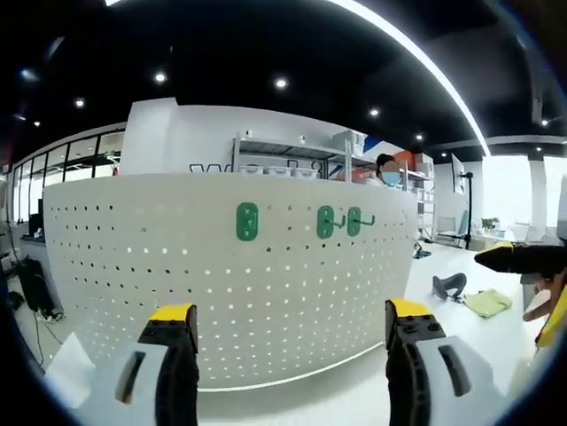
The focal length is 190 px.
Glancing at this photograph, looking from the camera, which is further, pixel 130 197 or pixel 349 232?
pixel 349 232

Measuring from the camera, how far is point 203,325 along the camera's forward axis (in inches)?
8.06

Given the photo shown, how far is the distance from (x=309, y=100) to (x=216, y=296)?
3297 millimetres

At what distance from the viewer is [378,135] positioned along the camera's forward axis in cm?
350.9

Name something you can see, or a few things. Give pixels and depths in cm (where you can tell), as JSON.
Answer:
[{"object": "white table", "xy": [353, 395]}, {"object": "white pegboard", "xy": [231, 284], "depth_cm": 21.5}]

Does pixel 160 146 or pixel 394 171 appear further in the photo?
pixel 160 146

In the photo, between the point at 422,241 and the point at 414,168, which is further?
the point at 414,168

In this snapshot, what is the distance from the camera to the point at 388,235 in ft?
0.994

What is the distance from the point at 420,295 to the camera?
0.566 metres

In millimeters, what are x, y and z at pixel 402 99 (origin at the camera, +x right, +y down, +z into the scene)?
(1988, -2040, 2320)

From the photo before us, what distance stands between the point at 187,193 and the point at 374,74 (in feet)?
9.764

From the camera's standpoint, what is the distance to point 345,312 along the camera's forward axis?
0.286m

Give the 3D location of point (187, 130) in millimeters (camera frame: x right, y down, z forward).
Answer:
(-1432, -1243, 2177)

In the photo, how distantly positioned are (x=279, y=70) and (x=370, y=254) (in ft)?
9.163

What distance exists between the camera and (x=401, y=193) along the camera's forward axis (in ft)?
1.012

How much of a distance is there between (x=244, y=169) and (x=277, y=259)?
1940mm

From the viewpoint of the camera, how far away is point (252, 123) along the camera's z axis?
252.2 centimetres

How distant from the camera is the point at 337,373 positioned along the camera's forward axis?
0.918ft
